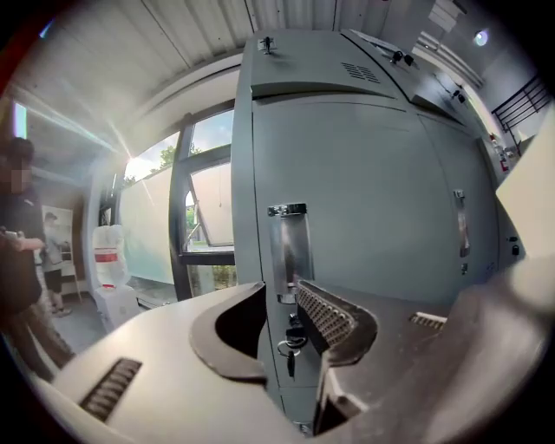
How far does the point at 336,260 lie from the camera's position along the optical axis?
12.2 centimetres

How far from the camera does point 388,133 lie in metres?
0.13

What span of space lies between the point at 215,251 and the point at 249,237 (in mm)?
911

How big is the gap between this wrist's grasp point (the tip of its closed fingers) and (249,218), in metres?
0.07

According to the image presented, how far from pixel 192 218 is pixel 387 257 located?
123.6 centimetres

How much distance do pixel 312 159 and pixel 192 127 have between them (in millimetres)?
1656

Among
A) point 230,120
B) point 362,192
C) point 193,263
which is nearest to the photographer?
point 362,192

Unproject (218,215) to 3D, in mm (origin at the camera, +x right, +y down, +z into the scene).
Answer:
(-475, -35, 973)

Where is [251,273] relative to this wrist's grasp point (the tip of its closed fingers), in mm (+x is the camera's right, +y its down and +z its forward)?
(-39, 5, 24)

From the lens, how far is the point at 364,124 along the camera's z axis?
133 millimetres

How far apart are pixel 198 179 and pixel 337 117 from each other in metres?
1.22

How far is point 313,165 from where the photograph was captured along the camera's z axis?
0.14 meters

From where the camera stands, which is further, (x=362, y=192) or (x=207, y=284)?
(x=207, y=284)

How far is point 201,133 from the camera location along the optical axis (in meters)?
1.06

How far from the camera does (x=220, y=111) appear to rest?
3.468ft

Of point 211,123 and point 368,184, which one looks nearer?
point 368,184

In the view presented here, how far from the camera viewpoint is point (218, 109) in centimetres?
106.0

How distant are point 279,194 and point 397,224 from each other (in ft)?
0.45

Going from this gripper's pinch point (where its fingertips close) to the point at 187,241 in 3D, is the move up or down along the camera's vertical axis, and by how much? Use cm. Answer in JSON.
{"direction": "down", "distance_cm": 13.0}

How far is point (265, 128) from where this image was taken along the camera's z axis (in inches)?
5.87

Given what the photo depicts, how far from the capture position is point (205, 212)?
996mm

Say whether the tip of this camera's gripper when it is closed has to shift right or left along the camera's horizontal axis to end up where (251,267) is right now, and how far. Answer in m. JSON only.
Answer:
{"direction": "left", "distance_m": 0.038}

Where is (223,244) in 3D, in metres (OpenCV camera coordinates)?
(-0.436, 0.188, 0.960)

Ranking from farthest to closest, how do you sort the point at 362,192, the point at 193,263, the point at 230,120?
the point at 230,120, the point at 193,263, the point at 362,192

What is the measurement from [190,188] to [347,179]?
1.29m

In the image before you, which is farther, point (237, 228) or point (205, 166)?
point (205, 166)

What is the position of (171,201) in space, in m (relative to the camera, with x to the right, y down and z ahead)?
(-0.930, -0.158, 0.933)
